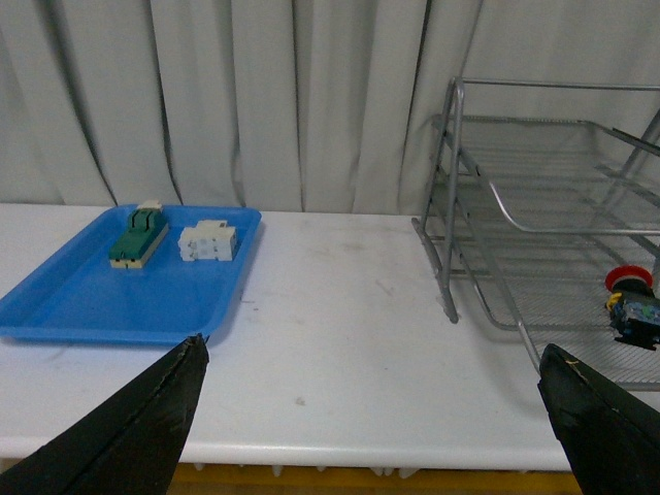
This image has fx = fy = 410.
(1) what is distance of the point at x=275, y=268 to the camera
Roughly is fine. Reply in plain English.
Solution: Maybe 620 mm.
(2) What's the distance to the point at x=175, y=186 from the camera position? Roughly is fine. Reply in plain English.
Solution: 754 mm.
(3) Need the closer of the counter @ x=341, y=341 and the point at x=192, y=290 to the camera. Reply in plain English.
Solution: Should be the counter @ x=341, y=341.
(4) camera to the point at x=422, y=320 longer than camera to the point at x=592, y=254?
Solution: no
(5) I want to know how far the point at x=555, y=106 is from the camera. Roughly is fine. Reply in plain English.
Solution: Looks like 631 mm.
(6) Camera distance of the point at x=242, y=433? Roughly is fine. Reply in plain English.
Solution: Close to 377 mm.
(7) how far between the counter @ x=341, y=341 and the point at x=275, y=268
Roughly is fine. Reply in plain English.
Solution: That's roughly 182 mm.
